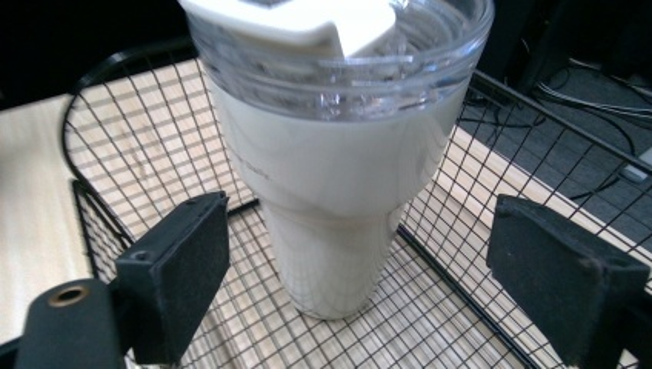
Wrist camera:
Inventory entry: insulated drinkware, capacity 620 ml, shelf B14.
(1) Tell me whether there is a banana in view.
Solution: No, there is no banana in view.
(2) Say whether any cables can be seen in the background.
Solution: Yes, there are cables in the background.
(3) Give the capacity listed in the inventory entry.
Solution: The listed capacity is 620 ml.
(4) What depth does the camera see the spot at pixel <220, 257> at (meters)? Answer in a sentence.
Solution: The image puts the spot at pixel <220, 257> at a depth of 0.092 m.
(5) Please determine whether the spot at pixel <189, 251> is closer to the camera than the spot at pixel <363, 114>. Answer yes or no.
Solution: Yes.
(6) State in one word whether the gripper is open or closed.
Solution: Open
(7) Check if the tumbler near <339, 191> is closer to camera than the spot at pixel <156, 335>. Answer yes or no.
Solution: No.
